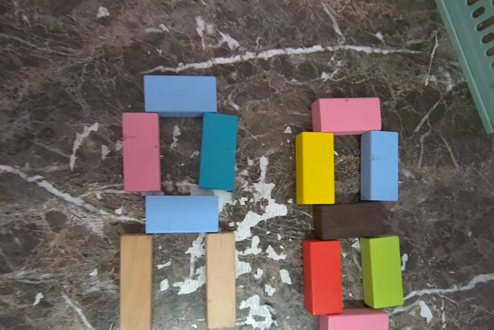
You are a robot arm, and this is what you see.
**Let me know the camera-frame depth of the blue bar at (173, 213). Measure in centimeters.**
22.1 centimeters

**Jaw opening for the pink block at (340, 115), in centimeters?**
3.1 centimeters

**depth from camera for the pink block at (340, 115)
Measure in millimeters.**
242 millimeters

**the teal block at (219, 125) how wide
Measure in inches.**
1.2 inches

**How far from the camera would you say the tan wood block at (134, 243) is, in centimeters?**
21.6 centimeters

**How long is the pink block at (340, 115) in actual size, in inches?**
2.5 inches

